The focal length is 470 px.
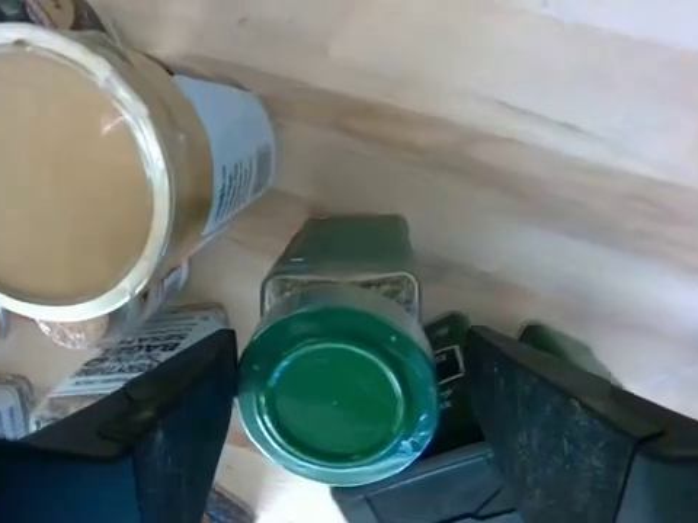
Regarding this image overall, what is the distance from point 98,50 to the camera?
8.0 cm

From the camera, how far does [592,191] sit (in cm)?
18.8

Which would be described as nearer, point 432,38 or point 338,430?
point 338,430

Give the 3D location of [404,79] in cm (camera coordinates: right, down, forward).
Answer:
(2.1, -6.9, 18.1)

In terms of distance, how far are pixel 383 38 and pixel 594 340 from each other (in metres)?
0.150

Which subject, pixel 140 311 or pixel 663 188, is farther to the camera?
pixel 663 188

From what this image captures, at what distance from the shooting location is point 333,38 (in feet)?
0.584

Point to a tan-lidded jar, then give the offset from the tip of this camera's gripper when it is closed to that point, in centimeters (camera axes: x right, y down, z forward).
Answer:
(34,173), offset (-6.2, -3.7, -2.4)

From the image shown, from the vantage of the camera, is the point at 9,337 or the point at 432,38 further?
the point at 9,337

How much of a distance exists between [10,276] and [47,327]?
73 millimetres

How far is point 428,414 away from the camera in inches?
3.72

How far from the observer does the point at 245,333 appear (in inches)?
8.46

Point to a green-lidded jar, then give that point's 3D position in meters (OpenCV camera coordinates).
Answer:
(338, 385), at (-0.002, 0.024, 0.092)

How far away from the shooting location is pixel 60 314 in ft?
0.306

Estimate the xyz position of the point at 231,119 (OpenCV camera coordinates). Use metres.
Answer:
(-0.033, -0.040, 0.131)

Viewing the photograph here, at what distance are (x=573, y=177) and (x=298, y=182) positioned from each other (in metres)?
0.107

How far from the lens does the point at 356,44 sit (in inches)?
7.02

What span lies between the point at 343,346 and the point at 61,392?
0.366 ft

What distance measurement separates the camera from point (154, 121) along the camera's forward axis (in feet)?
0.271
